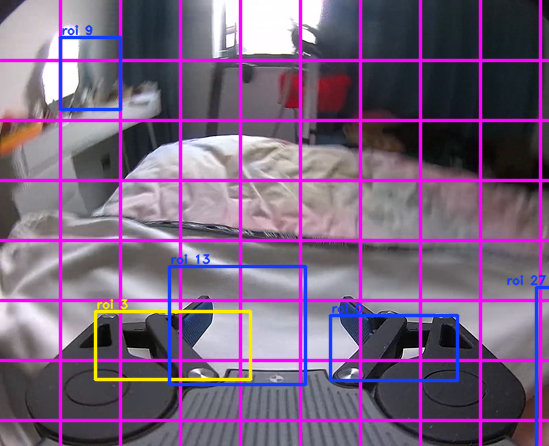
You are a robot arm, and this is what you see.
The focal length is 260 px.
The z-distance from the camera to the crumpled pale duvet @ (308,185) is 0.465 m.
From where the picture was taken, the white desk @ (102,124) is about 0.953 m away.
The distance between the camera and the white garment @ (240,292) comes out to 0.241 m.
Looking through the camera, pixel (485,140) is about 1.241 m away.
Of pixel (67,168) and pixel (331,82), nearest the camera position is pixel (67,168).
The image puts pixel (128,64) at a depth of 1.250 m.
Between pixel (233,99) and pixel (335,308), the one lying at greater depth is pixel (233,99).
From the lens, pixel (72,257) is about 0.214 m away.
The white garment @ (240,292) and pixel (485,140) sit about 1.934 m from each other.
